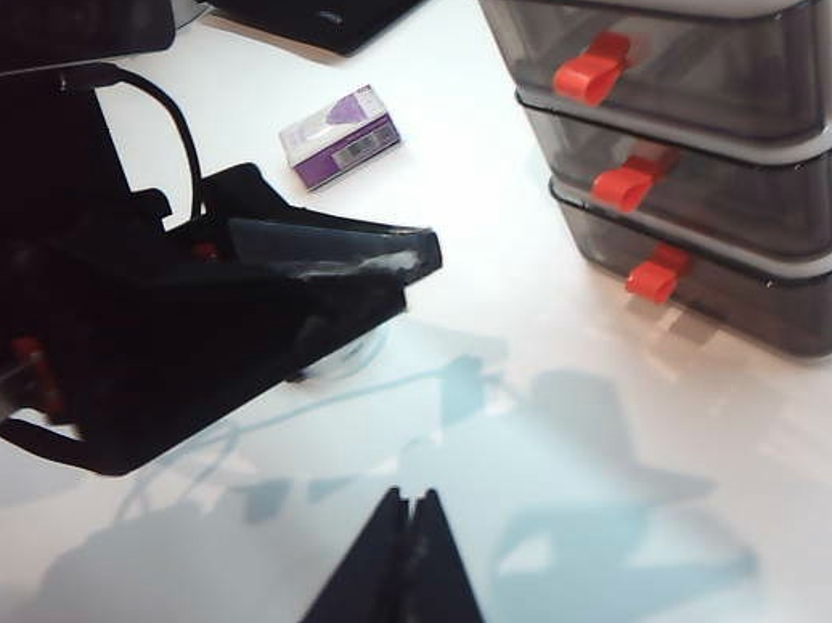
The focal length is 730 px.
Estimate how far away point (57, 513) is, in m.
0.369
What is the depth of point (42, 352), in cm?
17.4
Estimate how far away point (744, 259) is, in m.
0.256
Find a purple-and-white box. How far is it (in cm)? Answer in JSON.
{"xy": [330, 142], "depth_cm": 48.7}
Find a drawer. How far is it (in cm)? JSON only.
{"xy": [768, 209], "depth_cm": 23.6}
